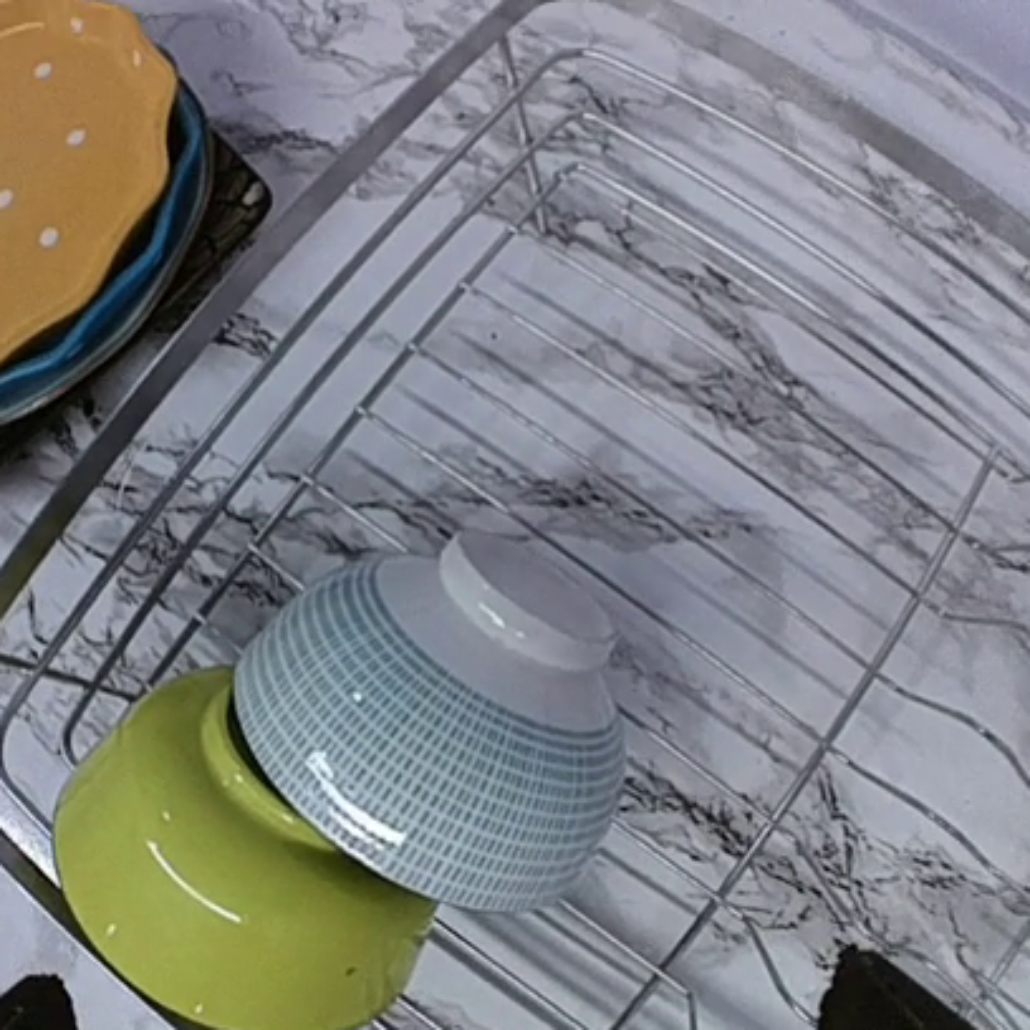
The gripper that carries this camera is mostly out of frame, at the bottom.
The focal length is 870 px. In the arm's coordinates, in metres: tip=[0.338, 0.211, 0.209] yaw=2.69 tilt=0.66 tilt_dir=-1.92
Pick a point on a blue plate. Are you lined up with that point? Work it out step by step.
Blue plate: at (104, 326)
Spot straight below the gripper: (481, 901)
Gap right in the picture ~ -0.135 m
Gap up in the picture ~ 0.186 m
Picture right, in the arm's axes = (cos(yaw), sin(yaw)) = (cos(2.69), sin(2.69)) = (-0.900, 0.436)
Picture up, in the arm's axes = (-sin(yaw), cos(yaw)) = (-0.436, -0.900)
Move = gap right * picture right + gap up * picture up = -0.135 * (-0.900, 0.436) + 0.186 * (-0.436, -0.900) = (0.040, -0.226) m
Goal = tip + move = (0.338, 0.211) + (0.040, -0.226) = (0.378, -0.015) m
Distance to move = sqrt(0.040**2 + (-0.226)**2) = 0.230 m
Lined up (within 0.02 m)? 0.230 >= 0.02, so no
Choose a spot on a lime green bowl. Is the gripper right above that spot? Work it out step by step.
Lime green bowl: at (210, 894)
Spot straight below the gripper: (481, 901)
Gap right in the picture ~ -0.059 m
Gap up in the picture ~ 0.003 m
Picture right, in the arm's axes = (cos(yaw), sin(yaw)) = (cos(2.69), sin(2.69)) = (-0.900, 0.436)
Picture up, in the arm's axes = (-sin(yaw), cos(yaw)) = (-0.436, -0.900)
Move = gap right * picture right + gap up * picture up = -0.059 * (-0.900, 0.436) + 0.003 * (-0.436, -0.900) = (0.052, -0.028) m
Goal = tip + move = (0.338, 0.211) + (0.052, -0.028) = (0.390, 0.183) m
Distance to move = sqrt(0.052**2 + (-0.028)**2) = 0.059 m
Lined up (within 0.02 m)? 0.059 >= 0.02, so no
